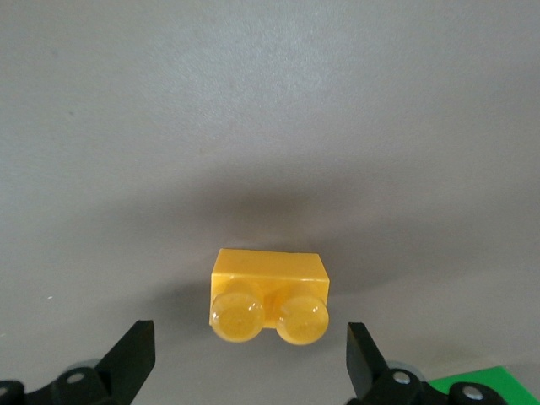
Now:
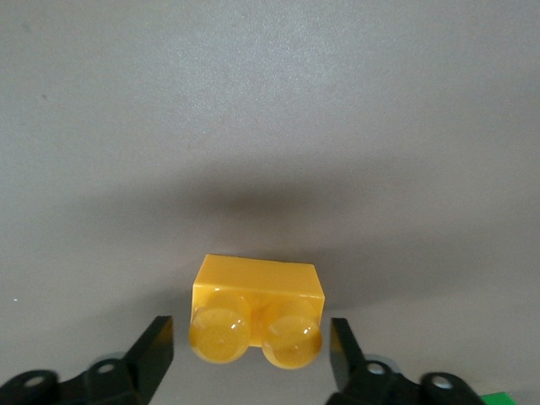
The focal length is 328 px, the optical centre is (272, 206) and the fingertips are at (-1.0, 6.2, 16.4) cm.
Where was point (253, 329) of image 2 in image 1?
[267, 311]
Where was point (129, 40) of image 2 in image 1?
[145, 59]
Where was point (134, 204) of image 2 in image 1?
[152, 206]
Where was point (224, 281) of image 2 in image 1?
[238, 270]
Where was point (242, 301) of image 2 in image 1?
[256, 286]
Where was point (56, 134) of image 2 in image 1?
[82, 146]
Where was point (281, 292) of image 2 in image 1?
[290, 278]
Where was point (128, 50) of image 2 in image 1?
[144, 68]
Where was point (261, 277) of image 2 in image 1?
[272, 265]
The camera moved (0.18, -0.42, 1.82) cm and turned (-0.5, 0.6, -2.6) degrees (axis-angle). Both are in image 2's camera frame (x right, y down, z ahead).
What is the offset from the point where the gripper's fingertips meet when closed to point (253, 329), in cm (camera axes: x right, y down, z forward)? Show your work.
Same point in image 1: (267, 311)
Lens distortion: small
With the camera's turn undone = (267, 311) rotated by (0.5, -0.6, 2.6) degrees = (259, 307)
Shift in y = 307 - 329 = -22 px
Pixels from centre = 307 - 206 = 101 px
Depth = (focal length * move down - pixels from centre * move ahead) / shift = (328 * (-0.42) - 101 * 1.82) / (-22) = (-137.76 - 183.82) / (-22) = -321.58 / (-22) = 14.6 cm
Right of the camera = (x - centre x) * depth / focal length = (253 - 272) * 14.6 / 328 = -0.8 cm
Down from the camera = (y - centre y) * depth / focal length = (329 - 206) * 14.6 / 328 = 5.5 cm
From the fingertips = (right, down, depth) - fingertips = (-0.8, 5.5, 14.6) - (-1.0, 6.2, 16.4) = (0.2, -0.7, -1.8) cm
Between the fingers? yes
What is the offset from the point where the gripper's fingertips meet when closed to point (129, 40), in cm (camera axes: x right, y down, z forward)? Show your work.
Same point in image 1: (145, 59)
Lens distortion: small, but the point shifts too little to triangulate reliably
Depth: about 15.6 cm
Right of the camera = (x - centre x) * depth / focal length = (129 - 272) * 15.6 / 328 = -6.8 cm
Down from the camera = (y - centre y) * depth / focal length = (40 - 206) * 15.6 / 328 = -7.9 cm
From the fingertips = (right, down, depth) - fingertips = (-6.8, -7.9, 15.6) - (-1.0, 6.2, 16.4) = (-5.8, -14.1, -0.8) cm
Between the fingers? no
